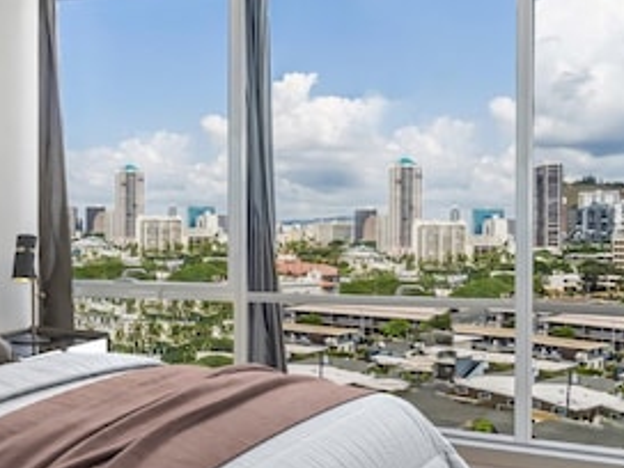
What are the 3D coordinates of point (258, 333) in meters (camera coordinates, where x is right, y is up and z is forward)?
(-0.28, -0.52, 5.33)

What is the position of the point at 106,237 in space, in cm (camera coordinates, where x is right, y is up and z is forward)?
(-115, -2, 568)

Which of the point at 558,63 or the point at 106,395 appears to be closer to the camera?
the point at 106,395

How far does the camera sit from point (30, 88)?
17.9ft

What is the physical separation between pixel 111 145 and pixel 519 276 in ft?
7.62

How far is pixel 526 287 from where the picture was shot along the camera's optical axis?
15.8ft

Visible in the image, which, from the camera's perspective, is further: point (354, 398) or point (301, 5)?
point (301, 5)

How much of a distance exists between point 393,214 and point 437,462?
1.80m

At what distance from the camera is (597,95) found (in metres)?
4.70

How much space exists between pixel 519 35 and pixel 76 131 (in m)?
2.45

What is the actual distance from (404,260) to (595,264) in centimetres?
88

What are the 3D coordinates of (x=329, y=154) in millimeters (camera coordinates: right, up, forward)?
(82, 400, 5229)

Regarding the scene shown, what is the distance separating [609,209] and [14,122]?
2.98 meters

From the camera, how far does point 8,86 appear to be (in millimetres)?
5273

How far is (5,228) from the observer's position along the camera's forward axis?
5270mm

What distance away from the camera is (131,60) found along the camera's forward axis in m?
5.60

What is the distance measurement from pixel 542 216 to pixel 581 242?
203 millimetres

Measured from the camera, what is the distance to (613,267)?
15.4 feet

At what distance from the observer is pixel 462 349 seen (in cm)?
500

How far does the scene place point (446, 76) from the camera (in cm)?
498

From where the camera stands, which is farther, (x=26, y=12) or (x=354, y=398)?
(x=26, y=12)
